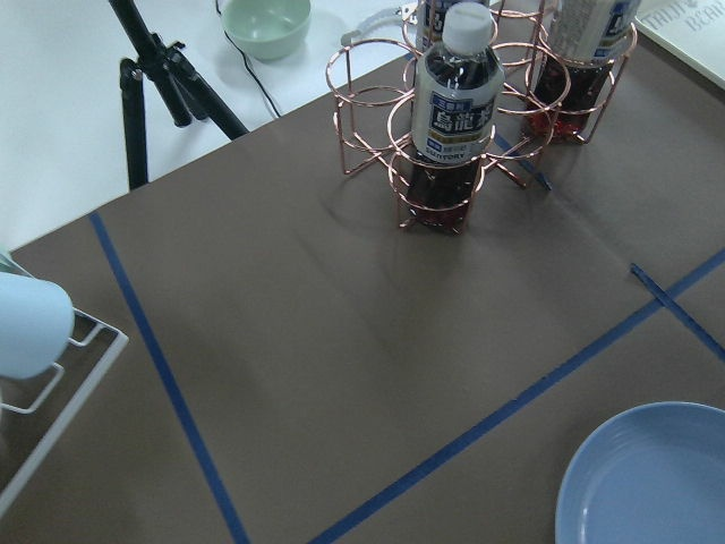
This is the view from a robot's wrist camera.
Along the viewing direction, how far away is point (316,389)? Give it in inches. The depth is 17.5 in.
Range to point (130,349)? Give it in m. I'd estimate 0.470 m.
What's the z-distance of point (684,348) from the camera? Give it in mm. Around 443 mm.
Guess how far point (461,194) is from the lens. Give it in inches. Close to 18.7 in.
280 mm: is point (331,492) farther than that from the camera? Yes
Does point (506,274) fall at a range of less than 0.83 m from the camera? Yes
